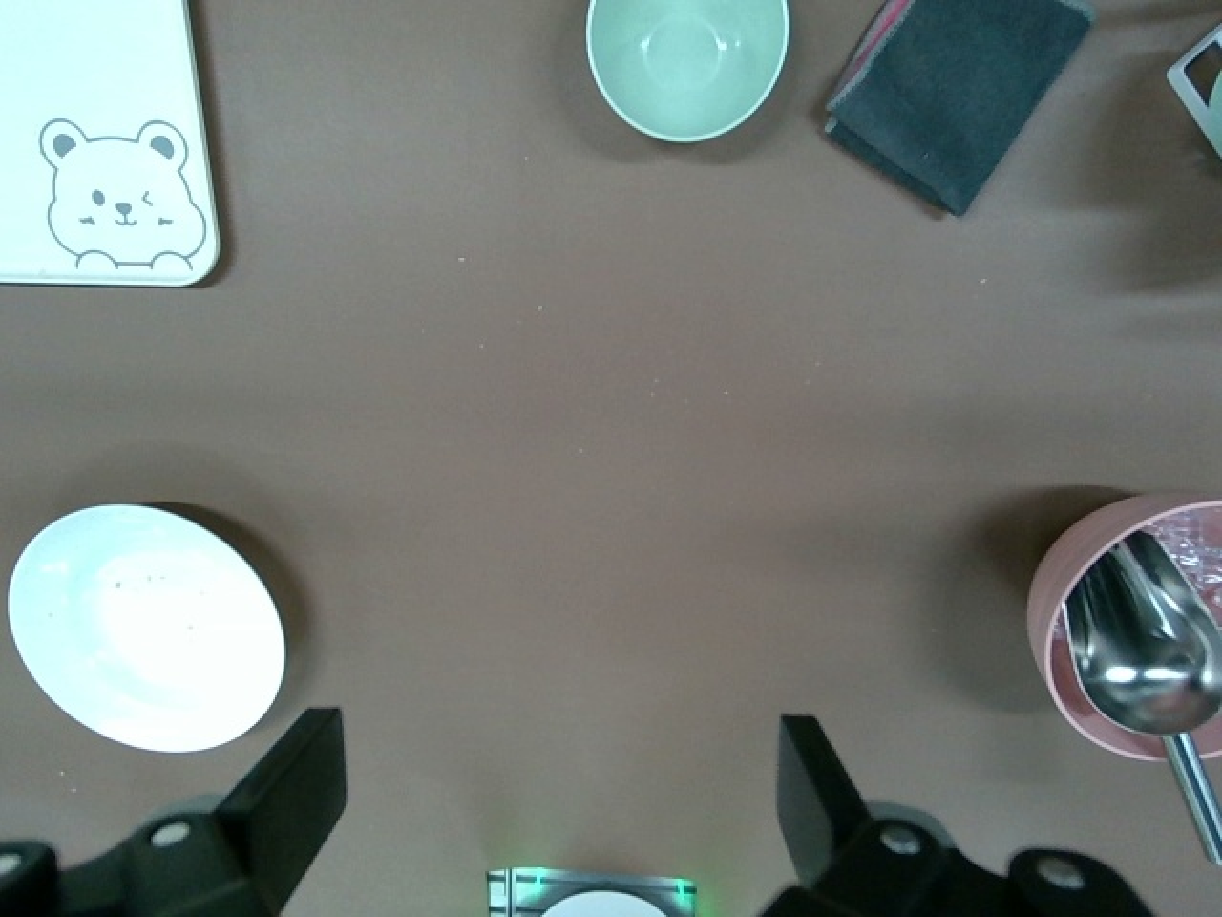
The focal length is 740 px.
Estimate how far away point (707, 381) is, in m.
0.551
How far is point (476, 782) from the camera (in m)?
0.667
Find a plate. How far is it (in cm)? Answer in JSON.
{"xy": [146, 625], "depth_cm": 62.3}
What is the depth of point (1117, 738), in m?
0.534
